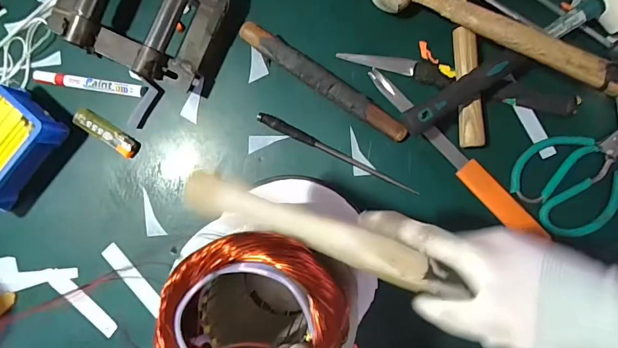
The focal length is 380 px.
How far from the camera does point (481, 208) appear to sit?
0.425 m

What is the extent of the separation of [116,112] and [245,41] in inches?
7.41

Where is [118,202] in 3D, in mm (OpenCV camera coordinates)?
(-242, 36, 483)

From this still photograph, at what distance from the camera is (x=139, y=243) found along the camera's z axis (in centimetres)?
48.3

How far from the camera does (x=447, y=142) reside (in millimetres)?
435

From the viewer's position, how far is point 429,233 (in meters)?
0.260

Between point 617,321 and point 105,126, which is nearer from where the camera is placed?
point 617,321

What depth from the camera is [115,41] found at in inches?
17.83

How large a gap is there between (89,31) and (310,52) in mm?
259

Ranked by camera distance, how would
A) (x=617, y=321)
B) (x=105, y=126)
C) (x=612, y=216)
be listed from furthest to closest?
(x=105, y=126) > (x=612, y=216) > (x=617, y=321)

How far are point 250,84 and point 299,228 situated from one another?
0.251 metres

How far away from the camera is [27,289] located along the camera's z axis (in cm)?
49.6

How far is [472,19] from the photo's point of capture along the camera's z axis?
0.398 m

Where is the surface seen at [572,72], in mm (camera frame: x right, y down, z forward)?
(257, -99, 370)

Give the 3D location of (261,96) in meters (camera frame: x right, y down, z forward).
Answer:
(-0.059, -0.096, 0.470)

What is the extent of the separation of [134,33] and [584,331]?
1.763 feet

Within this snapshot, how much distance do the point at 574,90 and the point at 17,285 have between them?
726 mm

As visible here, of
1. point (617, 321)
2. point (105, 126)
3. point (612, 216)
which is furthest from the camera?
point (105, 126)

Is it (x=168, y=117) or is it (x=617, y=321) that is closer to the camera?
(x=617, y=321)

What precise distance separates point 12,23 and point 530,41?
2.036 feet

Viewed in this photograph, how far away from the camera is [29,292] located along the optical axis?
0.498 meters

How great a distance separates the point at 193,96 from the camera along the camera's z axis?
1.551ft
